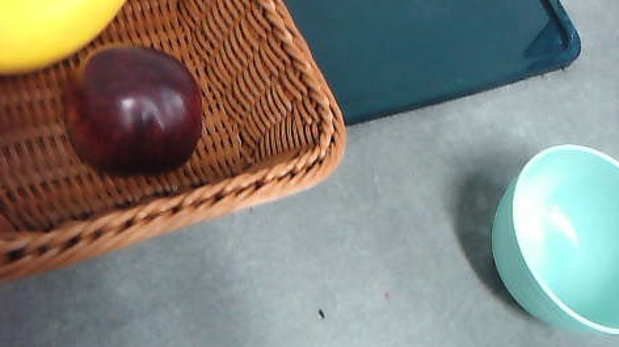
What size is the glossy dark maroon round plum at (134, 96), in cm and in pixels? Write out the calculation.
Actual size ≈ 5.9 cm
Opposite edges: (134, 47), (134, 176)
Size in pixels = 176 - 47 = 129 px
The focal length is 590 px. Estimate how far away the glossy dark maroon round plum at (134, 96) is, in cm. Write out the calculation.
Distance from the camera = focal length * actual size / size in pixels = 590 * 5.9 / 129 = 27.0 cm
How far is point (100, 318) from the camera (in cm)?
28.9
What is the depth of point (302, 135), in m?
0.308
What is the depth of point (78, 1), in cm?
28.6
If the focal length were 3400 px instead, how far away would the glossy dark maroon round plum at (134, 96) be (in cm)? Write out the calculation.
Distance from the camera = focal length * actual size / size in pixels = 3400 * 5.9 / 129 = 155.5 cm
